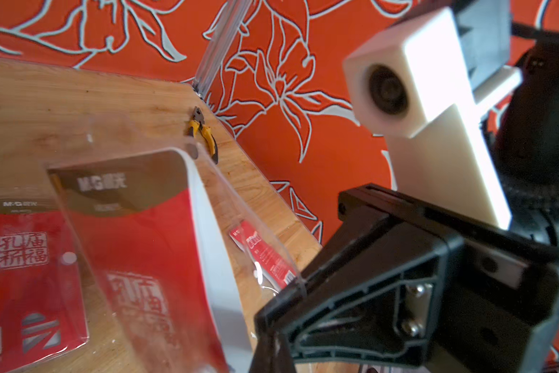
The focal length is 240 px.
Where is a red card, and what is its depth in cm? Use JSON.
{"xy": [22, 322], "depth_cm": 21.0}
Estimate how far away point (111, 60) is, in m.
0.484
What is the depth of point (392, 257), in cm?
10.2
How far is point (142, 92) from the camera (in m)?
0.509
